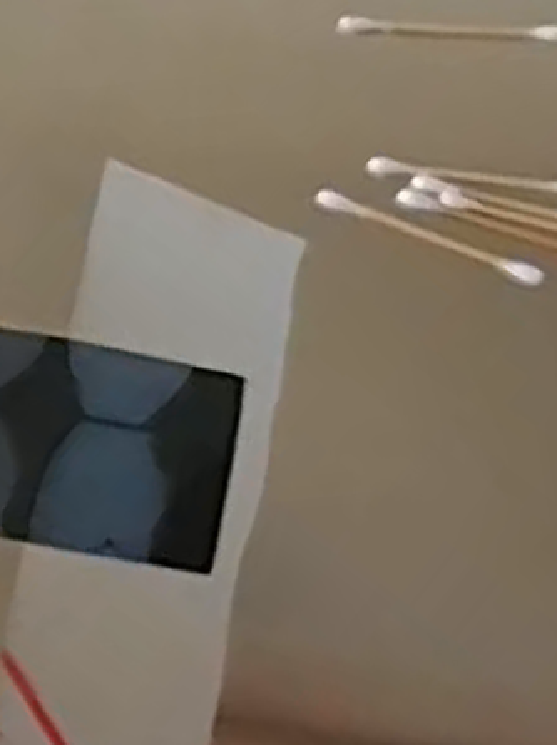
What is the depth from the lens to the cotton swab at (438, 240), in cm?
41.1
